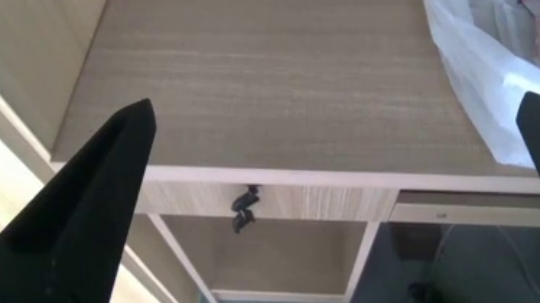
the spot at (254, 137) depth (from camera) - 41 cm.
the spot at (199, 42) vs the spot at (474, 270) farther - The spot at (474, 270).
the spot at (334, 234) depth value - 96 cm.
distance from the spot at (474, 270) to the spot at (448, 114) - 73 cm.
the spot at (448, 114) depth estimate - 42 cm.
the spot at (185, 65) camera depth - 46 cm.
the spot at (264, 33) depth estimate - 48 cm.
